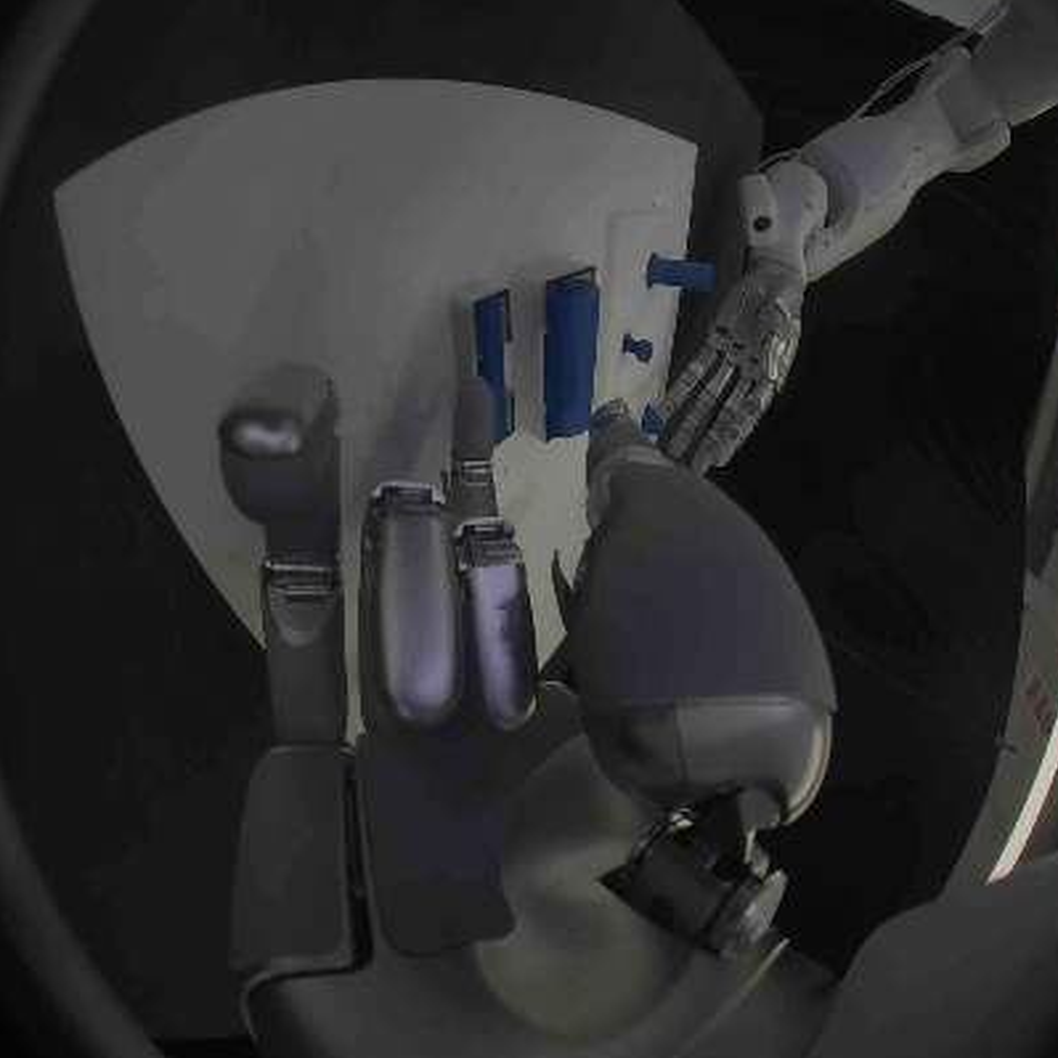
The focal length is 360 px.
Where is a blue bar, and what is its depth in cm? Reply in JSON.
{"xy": [571, 303], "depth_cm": 18.0}
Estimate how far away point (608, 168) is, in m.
0.20
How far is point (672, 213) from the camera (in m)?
0.28
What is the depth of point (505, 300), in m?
0.17
